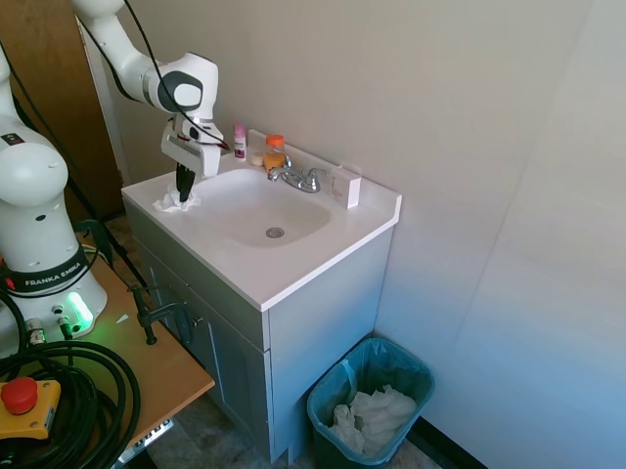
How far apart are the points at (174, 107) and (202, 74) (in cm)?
10.6
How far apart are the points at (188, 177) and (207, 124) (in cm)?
14.1
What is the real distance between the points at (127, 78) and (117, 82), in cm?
3.6
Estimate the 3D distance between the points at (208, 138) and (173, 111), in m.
0.09
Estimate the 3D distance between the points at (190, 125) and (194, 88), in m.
0.09
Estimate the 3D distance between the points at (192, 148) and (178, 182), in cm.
11.2
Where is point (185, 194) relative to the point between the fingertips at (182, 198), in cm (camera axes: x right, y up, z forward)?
1.2, 0.9, -1.4
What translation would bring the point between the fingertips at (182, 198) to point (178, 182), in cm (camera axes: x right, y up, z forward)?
-0.4, 4.1, -1.8
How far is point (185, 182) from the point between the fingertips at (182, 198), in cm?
5.7
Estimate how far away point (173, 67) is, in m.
0.78
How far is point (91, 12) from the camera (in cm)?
62.3
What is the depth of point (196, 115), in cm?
87.4
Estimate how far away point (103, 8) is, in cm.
61.7
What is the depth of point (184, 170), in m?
0.95
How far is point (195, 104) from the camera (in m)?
0.83
